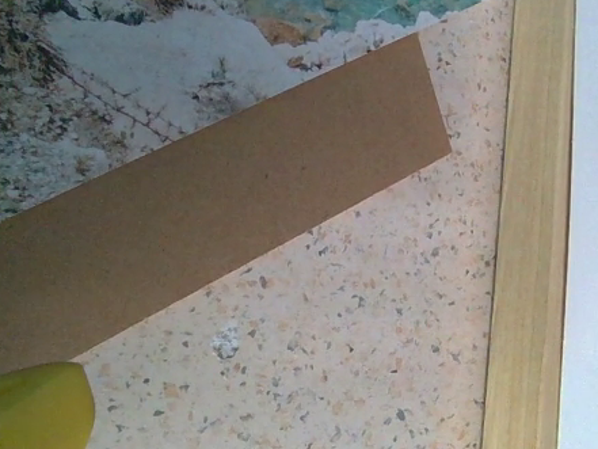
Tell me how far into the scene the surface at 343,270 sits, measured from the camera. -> Roughly 16.8 centimeters.
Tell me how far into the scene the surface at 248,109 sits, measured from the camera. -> Roughly 14.8 centimeters.
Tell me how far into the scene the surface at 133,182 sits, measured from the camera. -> Roughly 13.4 centimeters.
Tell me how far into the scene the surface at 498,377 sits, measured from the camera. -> Roughly 19.9 centimeters.
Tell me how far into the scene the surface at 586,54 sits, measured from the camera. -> Roughly 19.2 centimeters.
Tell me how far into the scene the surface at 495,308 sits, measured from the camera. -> Roughly 20.2 centimeters.
